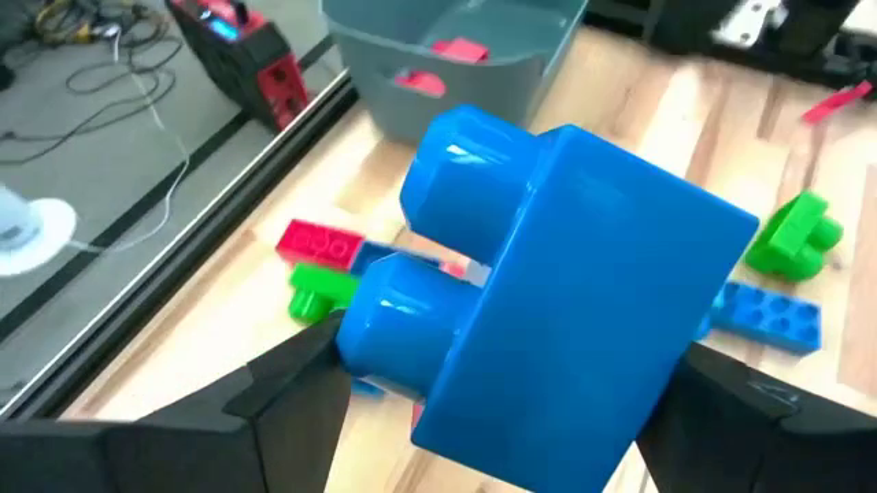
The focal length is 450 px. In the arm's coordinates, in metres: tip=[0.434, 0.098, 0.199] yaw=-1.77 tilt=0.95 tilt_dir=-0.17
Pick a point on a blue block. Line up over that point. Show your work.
Blue block: at (537, 355)
Where the gripper would land: (483, 327)
Error right in the image ≈ 0.008 m
Error up in the image ≈ -0.018 m
Image right, in the arm's axes = (cos(yaw), sin(yaw)) = (cos(-1.77), sin(-1.77)) = (-0.198, -0.980)
Image up, in the arm's axes = (-sin(yaw), cos(yaw)) = (0.980, -0.198)
Move = error right × image right + error up × image up = 0.008 × (-0.198, -0.980) + (-0.018) × (0.980, -0.198) = (-0.019, -0.004) m
Goal = tip + move = (0.434, 0.098) + (-0.019, -0.004) = (0.415, 0.094) m
Length of the move = √((-0.019)² + (-0.004)²) = 0.019 m
Lined up before the move (within 0.02 m)? 0.019 < 0.02, so yes
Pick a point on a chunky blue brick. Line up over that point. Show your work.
Chunky blue brick: at (370, 248)
Where the gripper would land: (483, 327)
Error right in the image ≈ -0.072 m
Error up in the image ≈ 0.147 m
Image right, in the arm's axes = (cos(yaw), sin(yaw)) = (cos(-1.77), sin(-1.77)) = (-0.198, -0.980)
Image up, in the arm's axes = (-sin(yaw), cos(yaw)) = (0.980, -0.198)
Move = error right × image right + error up × image up = -0.072 × (-0.198, -0.980) + 0.147 × (0.980, -0.198) = (0.158, 0.041) m
Goal = tip + move = (0.434, 0.098) + (0.158, 0.041) = (0.592, 0.139) m
Length of the move = √(0.158² + 0.041²) = 0.163 m
Lined up before the move (within 0.02 m)? 0.163 ≥ 0.02, so no
